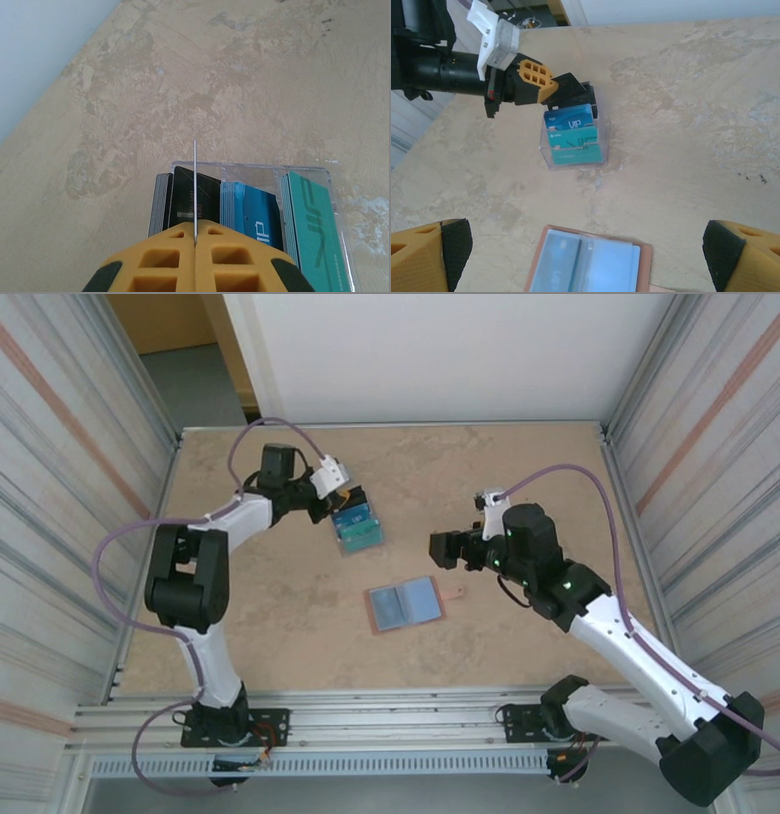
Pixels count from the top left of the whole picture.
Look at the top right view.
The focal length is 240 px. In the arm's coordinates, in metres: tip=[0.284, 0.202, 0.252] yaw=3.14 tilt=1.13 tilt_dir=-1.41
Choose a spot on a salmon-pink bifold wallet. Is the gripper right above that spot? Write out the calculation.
Salmon-pink bifold wallet: pixel (573, 270)
Where the gripper would land: (656, 289)
Gap right in the picture ≈ -0.100 m
Gap up in the picture ≈ 0.023 m
Picture right, in the arm's axes = (cos(yaw), sin(yaw)) = (cos(3.14), sin(3.14)) = (-1.000, 0.002)
Picture up, in the arm's axes = (-sin(yaw), cos(yaw)) = (-0.002, -1.000)
Move = gap right × picture right + gap up × picture up = -0.100 × (-1.000, 0.002) + 0.023 × (-0.002, -1.000) = (0.100, -0.023) m
Goal = tip + move = (0.284, 0.202) + (0.100, -0.023) = (0.384, 0.179) m
Distance to move = √(0.100² + (-0.023)²) = 0.103 m
Lined up (within 0.02 m)? 0.103 ≥ 0.02, so no
